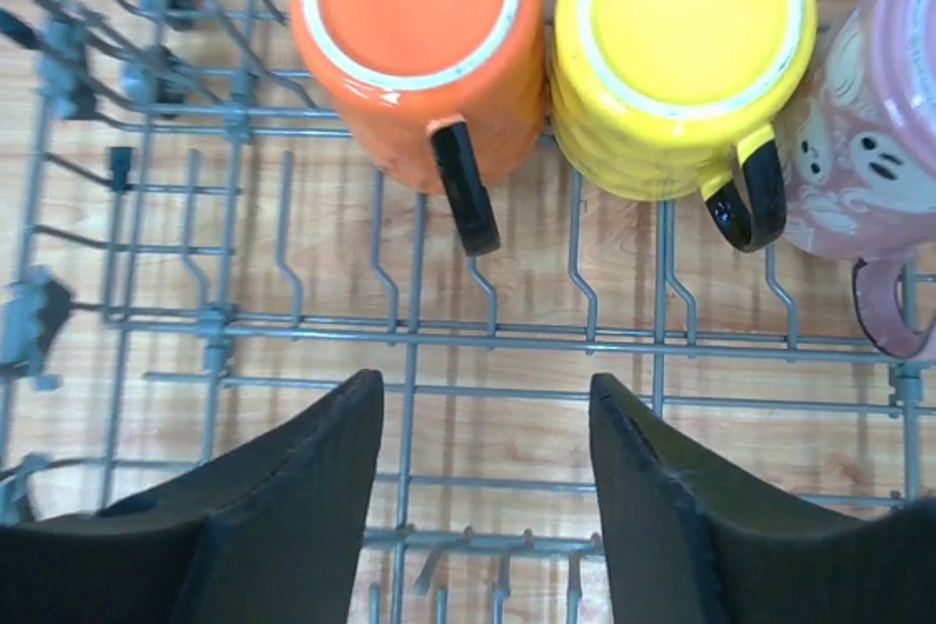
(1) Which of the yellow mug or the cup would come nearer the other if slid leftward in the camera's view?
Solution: the cup
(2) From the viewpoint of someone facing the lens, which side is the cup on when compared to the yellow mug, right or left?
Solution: left
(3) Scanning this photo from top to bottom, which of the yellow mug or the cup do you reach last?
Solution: the cup
